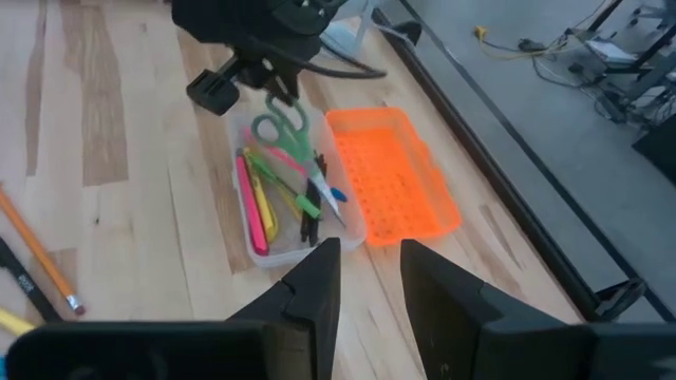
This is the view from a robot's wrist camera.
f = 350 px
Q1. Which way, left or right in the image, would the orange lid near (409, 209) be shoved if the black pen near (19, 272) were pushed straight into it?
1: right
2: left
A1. 1

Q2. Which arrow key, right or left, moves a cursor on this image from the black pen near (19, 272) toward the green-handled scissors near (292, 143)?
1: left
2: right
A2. 2

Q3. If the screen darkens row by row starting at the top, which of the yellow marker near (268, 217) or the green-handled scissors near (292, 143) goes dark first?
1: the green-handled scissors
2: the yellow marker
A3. 1

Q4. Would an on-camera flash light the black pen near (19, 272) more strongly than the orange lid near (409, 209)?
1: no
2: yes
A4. 2

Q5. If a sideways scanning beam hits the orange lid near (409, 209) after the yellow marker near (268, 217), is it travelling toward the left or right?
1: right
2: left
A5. 1

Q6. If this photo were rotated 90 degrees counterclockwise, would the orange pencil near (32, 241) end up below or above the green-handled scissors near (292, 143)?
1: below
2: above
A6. 1

